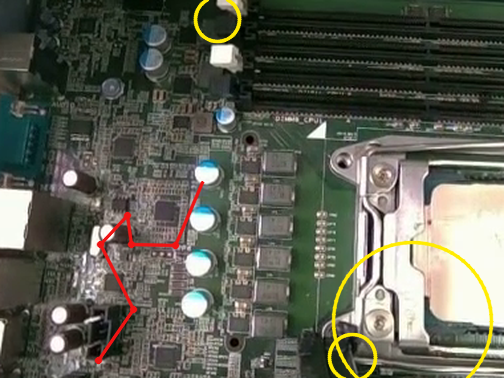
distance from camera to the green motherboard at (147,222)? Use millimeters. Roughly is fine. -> 181
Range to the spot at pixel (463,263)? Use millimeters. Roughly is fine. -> 163
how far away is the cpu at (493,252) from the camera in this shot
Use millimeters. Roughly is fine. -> 162
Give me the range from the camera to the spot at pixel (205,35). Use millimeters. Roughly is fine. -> 188
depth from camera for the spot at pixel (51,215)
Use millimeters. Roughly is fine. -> 170
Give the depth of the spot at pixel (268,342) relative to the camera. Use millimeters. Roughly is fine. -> 172
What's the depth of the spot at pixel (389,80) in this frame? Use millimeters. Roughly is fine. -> 178
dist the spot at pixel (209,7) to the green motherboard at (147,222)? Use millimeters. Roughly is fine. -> 80
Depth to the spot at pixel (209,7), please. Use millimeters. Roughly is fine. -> 190
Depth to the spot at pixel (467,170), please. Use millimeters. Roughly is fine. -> 169
